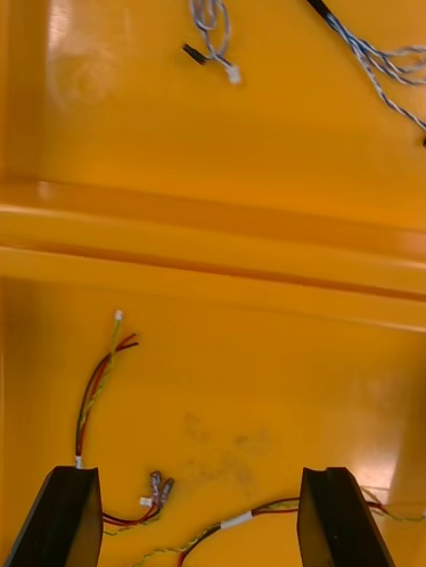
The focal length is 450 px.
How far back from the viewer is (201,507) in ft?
1.041

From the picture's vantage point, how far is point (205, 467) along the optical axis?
308mm

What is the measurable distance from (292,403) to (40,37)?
0.854 ft

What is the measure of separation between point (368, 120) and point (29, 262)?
7.44 inches

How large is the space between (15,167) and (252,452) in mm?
232

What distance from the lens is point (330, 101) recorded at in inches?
9.34

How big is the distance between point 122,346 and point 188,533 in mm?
149

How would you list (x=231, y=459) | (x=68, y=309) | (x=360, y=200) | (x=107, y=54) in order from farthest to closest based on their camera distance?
(x=231, y=459) → (x=68, y=309) → (x=360, y=200) → (x=107, y=54)

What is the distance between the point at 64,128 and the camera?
244 millimetres

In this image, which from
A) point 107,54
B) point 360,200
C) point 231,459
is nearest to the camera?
point 107,54

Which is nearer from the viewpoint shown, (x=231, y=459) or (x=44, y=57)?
(x=44, y=57)

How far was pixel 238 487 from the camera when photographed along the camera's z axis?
0.312m

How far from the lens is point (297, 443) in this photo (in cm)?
30.1

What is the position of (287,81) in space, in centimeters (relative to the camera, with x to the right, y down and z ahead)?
(4.0, -10.7, 23.4)

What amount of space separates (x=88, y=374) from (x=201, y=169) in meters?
0.148

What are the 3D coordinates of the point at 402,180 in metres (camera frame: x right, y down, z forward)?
(0.106, -0.058, 0.250)

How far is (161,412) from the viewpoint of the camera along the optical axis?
0.972 ft

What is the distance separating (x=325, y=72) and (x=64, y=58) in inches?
5.49

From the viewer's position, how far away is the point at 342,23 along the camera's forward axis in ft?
0.738

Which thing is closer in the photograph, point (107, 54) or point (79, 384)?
point (107, 54)

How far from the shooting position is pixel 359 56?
8.99 inches

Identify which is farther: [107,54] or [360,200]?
[360,200]

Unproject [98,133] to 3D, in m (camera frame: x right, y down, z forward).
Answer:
(-0.064, -0.083, 0.245)
